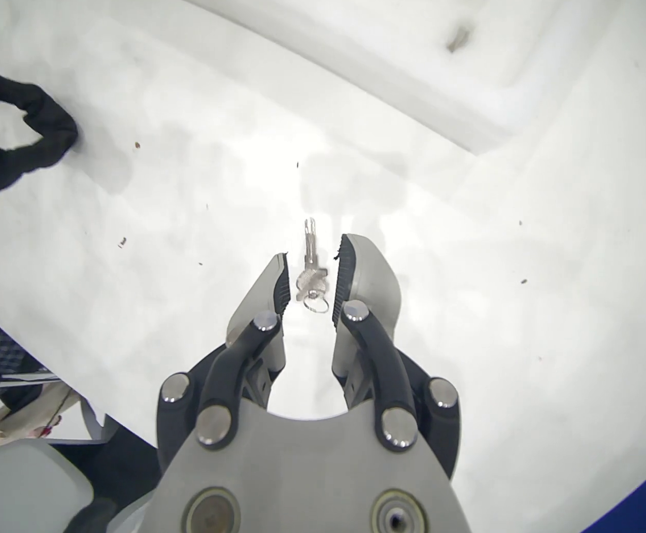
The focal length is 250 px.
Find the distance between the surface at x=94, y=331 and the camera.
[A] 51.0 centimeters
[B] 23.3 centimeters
[B] 23.3 centimeters
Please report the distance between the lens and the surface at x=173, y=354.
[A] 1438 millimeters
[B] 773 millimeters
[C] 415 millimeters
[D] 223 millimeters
[D] 223 millimeters
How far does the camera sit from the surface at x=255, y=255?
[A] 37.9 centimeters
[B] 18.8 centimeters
[B] 18.8 centimeters
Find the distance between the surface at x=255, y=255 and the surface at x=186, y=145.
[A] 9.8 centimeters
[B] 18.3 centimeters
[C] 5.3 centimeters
[A] 9.8 centimeters
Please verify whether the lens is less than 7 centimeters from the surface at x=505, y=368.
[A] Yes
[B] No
[B] No
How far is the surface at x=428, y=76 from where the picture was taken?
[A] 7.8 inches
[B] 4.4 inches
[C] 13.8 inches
[B] 4.4 inches
